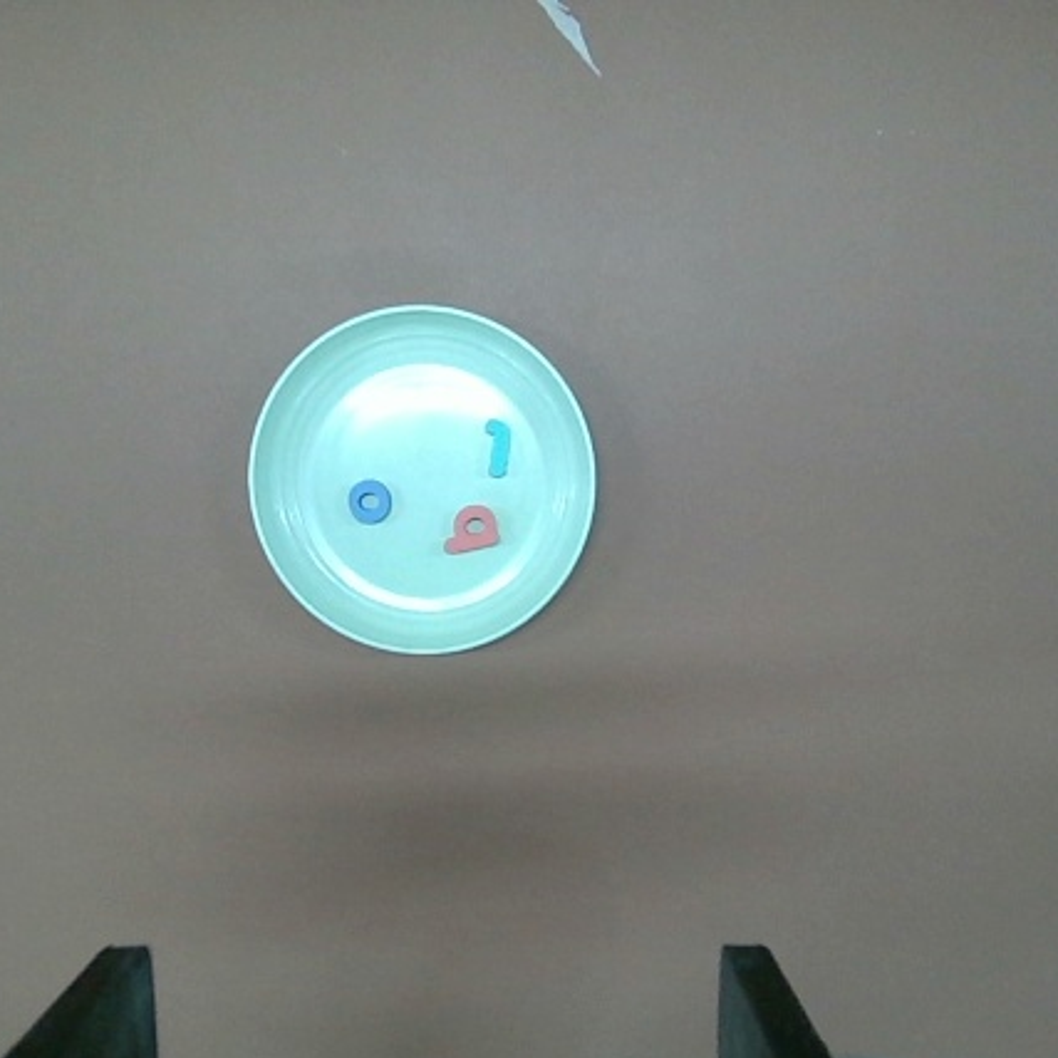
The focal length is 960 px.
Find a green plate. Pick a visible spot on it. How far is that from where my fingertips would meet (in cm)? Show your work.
Where the fingertips would meet: pixel (440, 968), depth ≈ 16.4 cm
Green plate: pixel (424, 472), depth ≈ 56.7 cm
Ahead = object depth − fingertip depth = 56.7 − 16.4 = 40.3 cm
Right of the fingertips ≈ -3.4 cm
Down from the fingertips ≈ -14.1 cm
Straight-line distance = √(ahead² + right² + down²) = √(40.3² + (-3.4)² + (-14.1)²) = 42.8 cm
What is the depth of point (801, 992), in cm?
61.9
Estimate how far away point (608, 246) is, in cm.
55.2
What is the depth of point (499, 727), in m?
0.595
